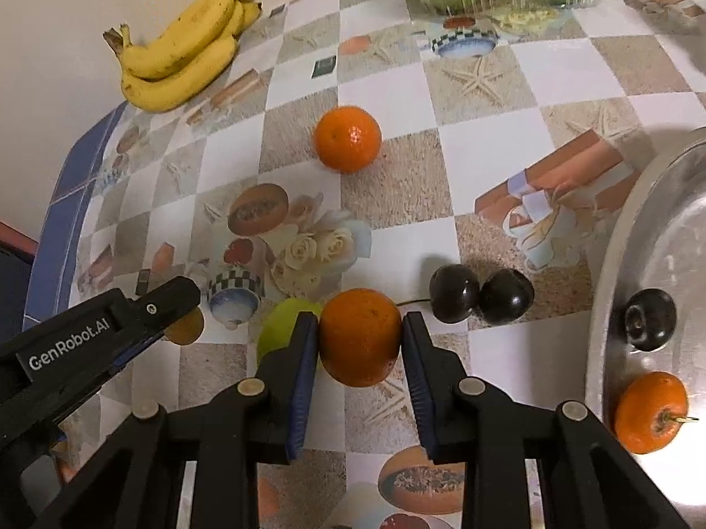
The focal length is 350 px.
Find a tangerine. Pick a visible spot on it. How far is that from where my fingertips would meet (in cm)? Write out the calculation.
Where the fingertips would meet: at (359, 329), depth ≈ 12.9 cm
Tangerine: at (346, 136), depth ≈ 19.1 cm
Ahead = object depth - fingertip depth = 19.1 - 12.9 = 6.2 cm
Right of the fingertips ≈ -0.7 cm
Down from the fingertips ≈ -9.1 cm
Distance = sqrt(ahead^2 + right^2 + down^2) = sqrt(6.2^2 + (-0.7)^2 + (-9.1)^2) = 11.0 cm
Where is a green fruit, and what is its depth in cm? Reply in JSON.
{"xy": [277, 330], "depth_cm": 16.2}
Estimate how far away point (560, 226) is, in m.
0.16
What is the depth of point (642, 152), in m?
0.15
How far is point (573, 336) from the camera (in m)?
0.14
